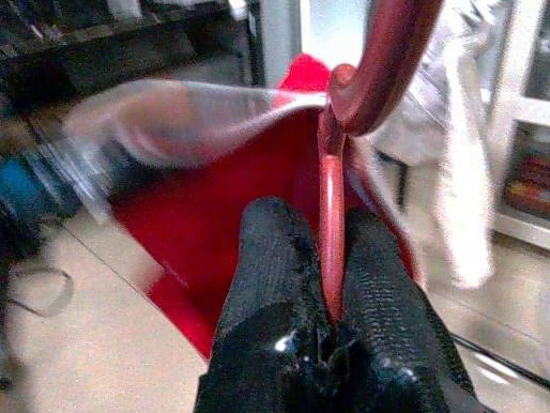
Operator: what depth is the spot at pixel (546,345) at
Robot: 84.7 cm
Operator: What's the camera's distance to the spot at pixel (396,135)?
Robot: 70.9 cm
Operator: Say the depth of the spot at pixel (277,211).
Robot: 8.2 cm
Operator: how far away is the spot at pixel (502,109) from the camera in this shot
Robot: 111.5 cm
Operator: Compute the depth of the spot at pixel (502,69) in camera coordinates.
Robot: 106.8 cm
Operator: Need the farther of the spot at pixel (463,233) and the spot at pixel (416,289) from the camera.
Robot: the spot at pixel (463,233)
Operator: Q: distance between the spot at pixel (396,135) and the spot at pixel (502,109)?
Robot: 58.5 cm
